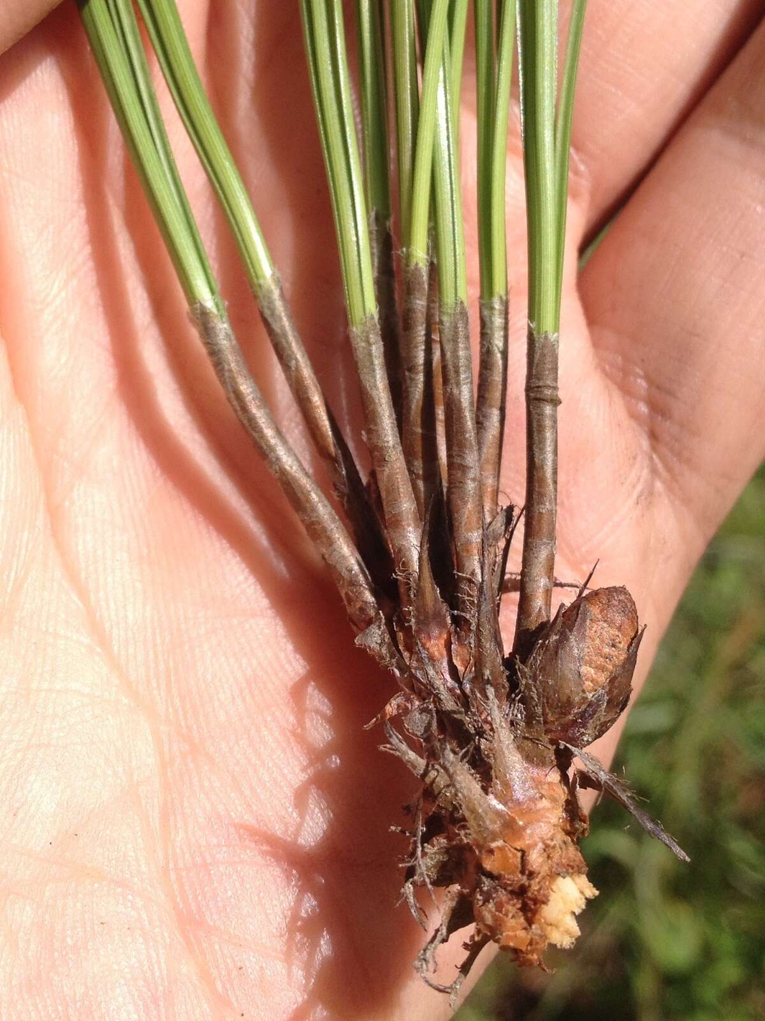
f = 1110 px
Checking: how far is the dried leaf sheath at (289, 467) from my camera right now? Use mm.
89 millimetres.
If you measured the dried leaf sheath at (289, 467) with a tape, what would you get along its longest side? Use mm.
29 millimetres.
